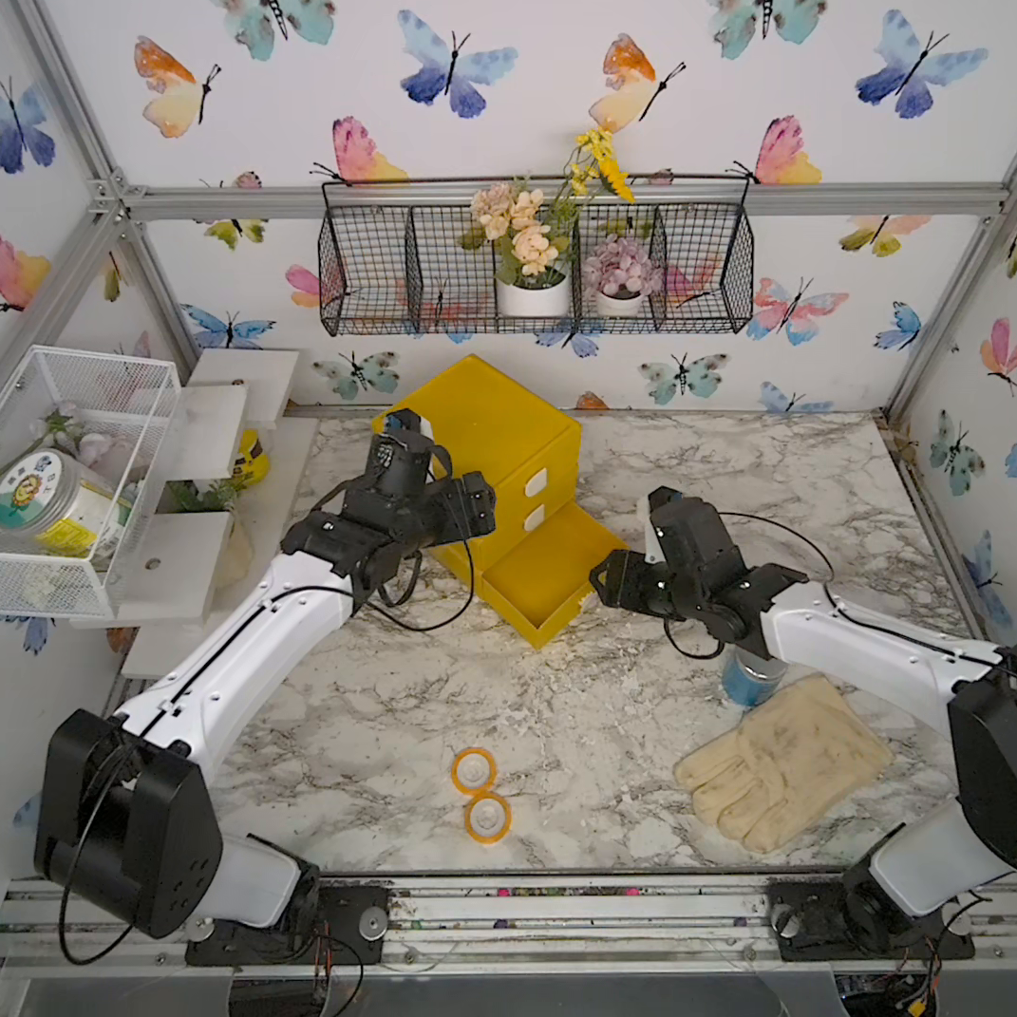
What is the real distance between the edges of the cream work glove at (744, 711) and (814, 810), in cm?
12.9
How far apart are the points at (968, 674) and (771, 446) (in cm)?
74.6
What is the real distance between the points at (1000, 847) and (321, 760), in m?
0.694
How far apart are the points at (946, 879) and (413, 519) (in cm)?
53.7
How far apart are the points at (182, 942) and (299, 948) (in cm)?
16.3
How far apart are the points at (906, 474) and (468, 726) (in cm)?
83.5
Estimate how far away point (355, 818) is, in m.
0.828
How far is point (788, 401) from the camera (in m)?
1.253
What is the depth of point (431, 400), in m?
0.947
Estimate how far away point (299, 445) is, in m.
1.176
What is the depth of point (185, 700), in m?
0.454
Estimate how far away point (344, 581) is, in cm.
55.6
